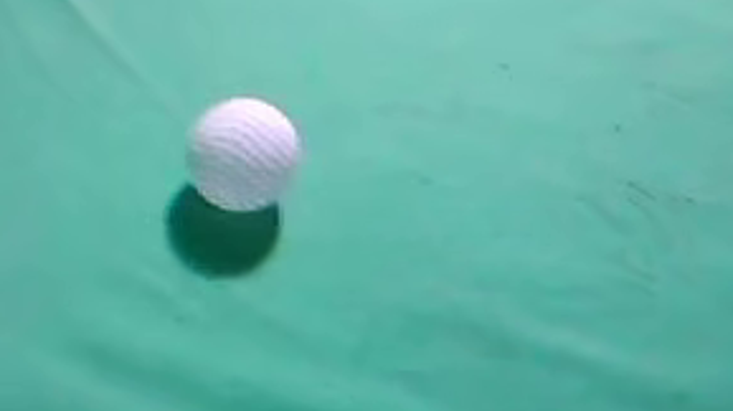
Operator: will need to grip the ball, how wide is it
Robot: 3.7 cm
